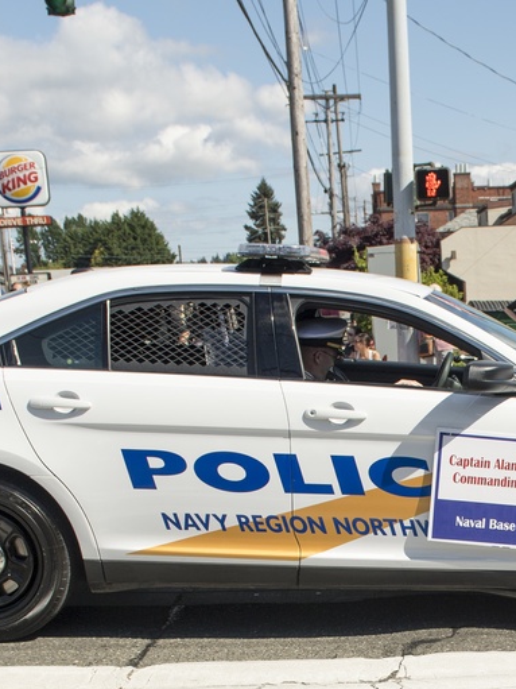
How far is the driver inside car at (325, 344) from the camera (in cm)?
536.7
